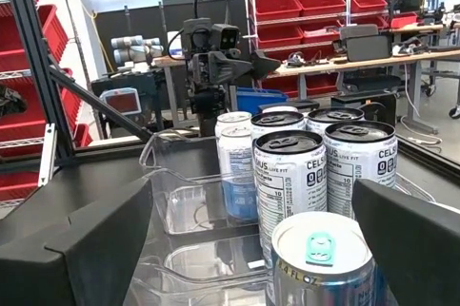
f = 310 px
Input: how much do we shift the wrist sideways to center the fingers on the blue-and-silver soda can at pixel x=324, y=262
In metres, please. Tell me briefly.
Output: Roughly 0.039 m to the right.
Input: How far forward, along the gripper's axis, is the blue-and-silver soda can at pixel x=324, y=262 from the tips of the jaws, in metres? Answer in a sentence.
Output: That'd be 0.022 m.
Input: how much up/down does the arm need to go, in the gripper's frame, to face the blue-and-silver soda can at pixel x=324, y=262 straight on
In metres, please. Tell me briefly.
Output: 0.054 m down relative to the gripper axis.
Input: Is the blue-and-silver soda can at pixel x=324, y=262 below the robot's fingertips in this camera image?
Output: Yes.
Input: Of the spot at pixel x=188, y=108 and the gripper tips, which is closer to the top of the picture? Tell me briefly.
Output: The spot at pixel x=188, y=108 is closer to the top edge than the gripper tips.
